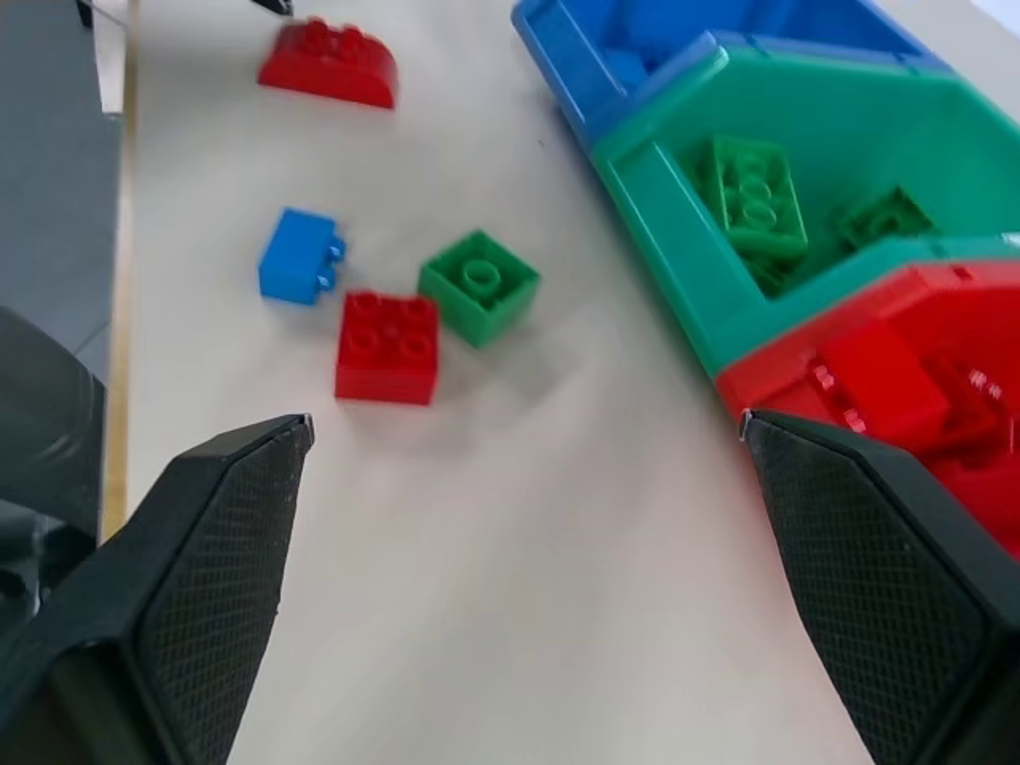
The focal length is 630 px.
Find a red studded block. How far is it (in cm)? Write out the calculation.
Pixel: (388, 357)
Edge pixels: (384, 400), (393, 297)
Apparent size = √((393 − 384)² + (400 − 297)²) = 103 px
Physical size ≈ 3.4 cm
Depth = focal length × physical size ÷ apparent size = 630 × 3.4 ÷ 103 = 20.8 cm
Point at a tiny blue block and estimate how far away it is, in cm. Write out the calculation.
Pixel: (306, 251)
Edge pixels: (268, 248), (335, 268)
Apparent size = √((335 − 268)² + (268 − 248)²) = 70 px
Physical size ≈ 2.3 cm
Depth = focal length × physical size ÷ apparent size = 630 × 2.3 ÷ 70 = 20.7 cm
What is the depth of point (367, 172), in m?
0.269
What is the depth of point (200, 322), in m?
0.204
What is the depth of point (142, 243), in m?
0.216
